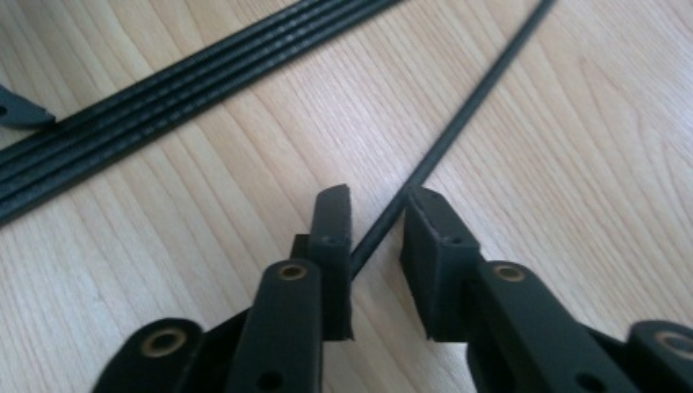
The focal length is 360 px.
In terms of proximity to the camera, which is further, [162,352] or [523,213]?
[523,213]

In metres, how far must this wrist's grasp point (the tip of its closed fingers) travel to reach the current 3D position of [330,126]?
0.03

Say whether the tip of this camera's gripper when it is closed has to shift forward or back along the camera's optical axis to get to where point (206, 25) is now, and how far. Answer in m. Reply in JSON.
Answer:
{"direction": "forward", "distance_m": 0.020}

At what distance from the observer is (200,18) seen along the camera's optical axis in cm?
13.4

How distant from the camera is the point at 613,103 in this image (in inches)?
4.79

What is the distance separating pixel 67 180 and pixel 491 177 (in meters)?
0.14

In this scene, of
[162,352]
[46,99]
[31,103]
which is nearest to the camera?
[162,352]

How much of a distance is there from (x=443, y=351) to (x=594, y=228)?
0.06m

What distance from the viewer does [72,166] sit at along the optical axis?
11.6 cm

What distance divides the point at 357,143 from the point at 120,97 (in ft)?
0.27

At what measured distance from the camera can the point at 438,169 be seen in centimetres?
11.7

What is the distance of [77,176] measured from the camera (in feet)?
0.38

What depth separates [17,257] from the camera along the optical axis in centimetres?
11.2

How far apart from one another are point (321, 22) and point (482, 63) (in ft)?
0.20

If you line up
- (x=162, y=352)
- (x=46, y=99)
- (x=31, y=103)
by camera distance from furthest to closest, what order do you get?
(x=46, y=99)
(x=31, y=103)
(x=162, y=352)

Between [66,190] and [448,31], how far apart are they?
14.4cm

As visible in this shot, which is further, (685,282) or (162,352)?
(685,282)

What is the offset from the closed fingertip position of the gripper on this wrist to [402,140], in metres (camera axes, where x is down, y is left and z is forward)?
(-0.025, -0.010, 0.007)

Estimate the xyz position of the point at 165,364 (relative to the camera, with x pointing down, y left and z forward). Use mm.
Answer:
(24, 26, 50)

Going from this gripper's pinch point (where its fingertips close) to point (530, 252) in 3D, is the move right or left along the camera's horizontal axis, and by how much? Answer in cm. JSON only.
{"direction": "right", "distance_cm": 4.8}

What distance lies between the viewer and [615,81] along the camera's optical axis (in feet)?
0.41

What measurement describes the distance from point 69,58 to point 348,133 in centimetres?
10.8

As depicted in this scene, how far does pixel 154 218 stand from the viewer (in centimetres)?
11.4

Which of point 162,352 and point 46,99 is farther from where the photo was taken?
point 46,99

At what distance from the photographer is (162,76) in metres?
0.12

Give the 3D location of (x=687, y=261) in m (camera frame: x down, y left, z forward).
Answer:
(0.020, -0.105, 0.108)

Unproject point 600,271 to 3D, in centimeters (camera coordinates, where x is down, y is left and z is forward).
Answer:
(2.3, -7.8, 10.8)
